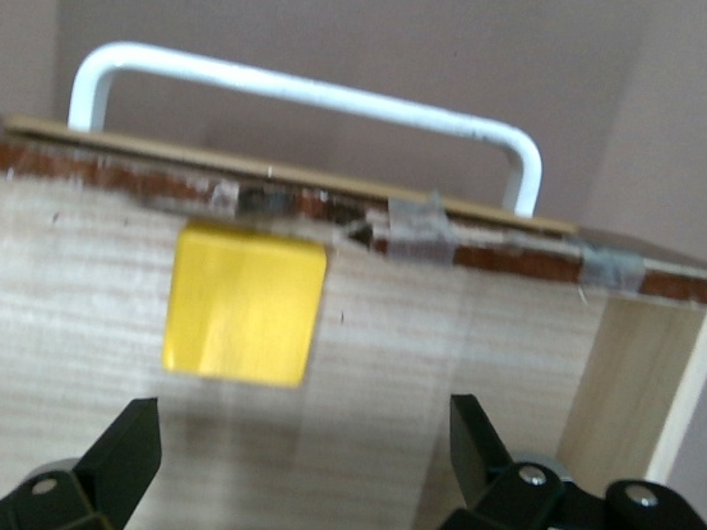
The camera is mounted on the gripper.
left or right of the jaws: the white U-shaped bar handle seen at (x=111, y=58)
left
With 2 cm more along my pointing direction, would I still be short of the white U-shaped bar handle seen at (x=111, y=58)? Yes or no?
No
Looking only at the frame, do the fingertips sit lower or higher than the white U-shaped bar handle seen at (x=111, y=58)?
Lower
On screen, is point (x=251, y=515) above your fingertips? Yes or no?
No
